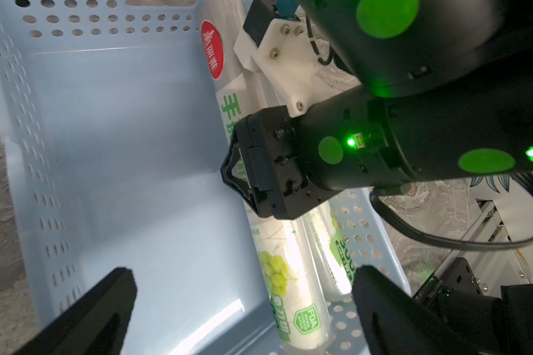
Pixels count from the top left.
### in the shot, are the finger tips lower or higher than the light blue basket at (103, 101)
Lower

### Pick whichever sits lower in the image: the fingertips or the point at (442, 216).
The fingertips

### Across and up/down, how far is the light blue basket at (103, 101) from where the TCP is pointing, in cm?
Left: 13.4 cm and up: 2.2 cm

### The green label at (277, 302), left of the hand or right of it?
Right

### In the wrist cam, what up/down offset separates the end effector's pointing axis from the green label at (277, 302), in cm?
Down: 10.8 cm

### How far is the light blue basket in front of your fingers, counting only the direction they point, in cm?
Approximately 15.8 cm

